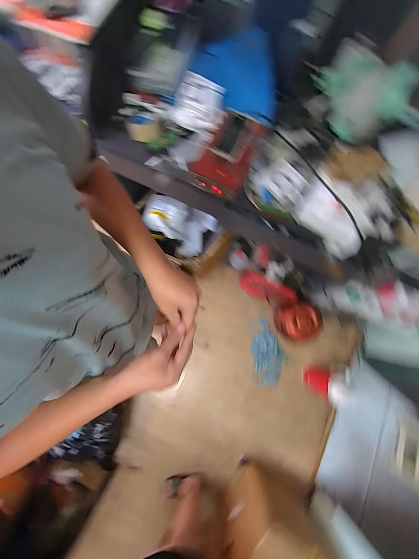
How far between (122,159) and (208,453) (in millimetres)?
1531

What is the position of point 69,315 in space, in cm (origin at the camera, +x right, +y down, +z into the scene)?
(-15.9, 4.0, 24.4)

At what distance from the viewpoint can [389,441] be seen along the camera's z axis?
138.5 cm

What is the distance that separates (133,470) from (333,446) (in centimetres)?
127.2

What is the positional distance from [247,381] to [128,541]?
0.967 metres

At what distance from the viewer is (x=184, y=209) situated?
48.03 inches

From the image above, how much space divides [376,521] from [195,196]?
1857mm

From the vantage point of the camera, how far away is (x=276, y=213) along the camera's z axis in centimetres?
73.1

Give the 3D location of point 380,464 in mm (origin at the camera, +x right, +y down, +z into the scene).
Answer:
(985, 1066, 1357)

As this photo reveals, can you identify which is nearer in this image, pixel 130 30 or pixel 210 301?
pixel 130 30

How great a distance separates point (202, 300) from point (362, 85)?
3.814 feet

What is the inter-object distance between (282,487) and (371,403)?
784 mm

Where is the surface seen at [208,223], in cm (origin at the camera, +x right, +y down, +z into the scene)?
(-1.3, -34.7, 133.6)

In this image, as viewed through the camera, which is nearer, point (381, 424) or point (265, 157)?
point (265, 157)

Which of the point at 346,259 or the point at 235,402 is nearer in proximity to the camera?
the point at 346,259

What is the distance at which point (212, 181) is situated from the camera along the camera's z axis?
0.692m

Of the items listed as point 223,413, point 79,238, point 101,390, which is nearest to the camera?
point 79,238

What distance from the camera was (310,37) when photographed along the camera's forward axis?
58.7 cm

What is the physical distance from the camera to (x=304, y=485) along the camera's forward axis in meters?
1.204

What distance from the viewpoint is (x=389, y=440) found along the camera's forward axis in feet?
4.551

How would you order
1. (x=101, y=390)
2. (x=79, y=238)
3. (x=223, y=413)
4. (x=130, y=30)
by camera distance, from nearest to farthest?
(x=79, y=238)
(x=101, y=390)
(x=130, y=30)
(x=223, y=413)

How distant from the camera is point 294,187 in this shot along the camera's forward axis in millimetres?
689

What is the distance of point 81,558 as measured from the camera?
121.3 centimetres
